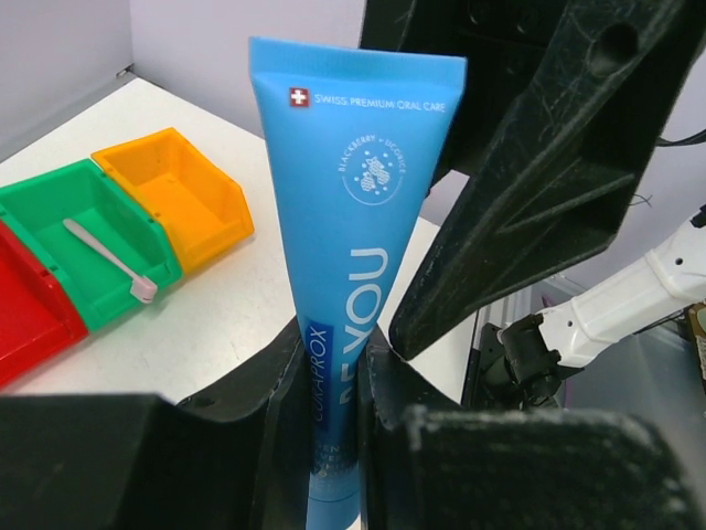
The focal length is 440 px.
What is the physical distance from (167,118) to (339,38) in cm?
31.6

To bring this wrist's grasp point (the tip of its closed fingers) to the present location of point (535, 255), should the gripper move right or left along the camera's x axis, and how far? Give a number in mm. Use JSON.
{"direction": "right", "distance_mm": 59}

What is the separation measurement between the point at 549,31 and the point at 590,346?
0.433 metres

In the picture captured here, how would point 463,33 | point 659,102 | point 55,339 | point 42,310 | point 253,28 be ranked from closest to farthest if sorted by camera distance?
point 659,102 < point 463,33 < point 55,339 < point 42,310 < point 253,28

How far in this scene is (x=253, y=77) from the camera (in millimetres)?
81

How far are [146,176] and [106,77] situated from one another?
27.9cm

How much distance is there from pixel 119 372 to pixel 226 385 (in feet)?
1.514

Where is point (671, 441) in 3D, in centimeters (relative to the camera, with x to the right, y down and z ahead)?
(49.2, 26.3, 65.8)

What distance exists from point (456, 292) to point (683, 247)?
15.79 inches

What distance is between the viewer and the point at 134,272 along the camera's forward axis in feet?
1.776

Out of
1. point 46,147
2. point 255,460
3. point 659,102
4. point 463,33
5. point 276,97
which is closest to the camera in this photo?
point 255,460

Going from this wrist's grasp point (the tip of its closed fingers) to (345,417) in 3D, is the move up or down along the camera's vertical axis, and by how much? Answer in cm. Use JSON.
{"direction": "down", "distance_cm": 2.1}

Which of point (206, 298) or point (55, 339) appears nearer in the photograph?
point (55, 339)

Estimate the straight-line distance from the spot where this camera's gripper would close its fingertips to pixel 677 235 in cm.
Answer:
40.3

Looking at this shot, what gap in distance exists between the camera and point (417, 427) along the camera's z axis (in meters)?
0.032

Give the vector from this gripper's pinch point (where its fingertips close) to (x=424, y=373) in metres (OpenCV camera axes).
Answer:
(0.105, 0.124, 0.443)

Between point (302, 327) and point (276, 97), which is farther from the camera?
point (302, 327)

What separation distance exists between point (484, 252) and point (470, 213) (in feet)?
0.038

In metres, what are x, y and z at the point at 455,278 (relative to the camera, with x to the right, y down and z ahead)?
(0.024, 0.002, 0.101)

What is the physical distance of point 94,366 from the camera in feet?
1.534

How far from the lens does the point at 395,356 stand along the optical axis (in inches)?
3.96

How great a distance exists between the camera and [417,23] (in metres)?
0.114

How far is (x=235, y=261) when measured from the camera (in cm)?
60.4

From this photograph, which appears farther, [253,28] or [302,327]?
[253,28]

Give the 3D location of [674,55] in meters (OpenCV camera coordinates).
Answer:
(0.072, -0.048, 0.096)

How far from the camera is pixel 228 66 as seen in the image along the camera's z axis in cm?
73.8

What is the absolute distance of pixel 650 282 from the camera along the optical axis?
1.357 feet
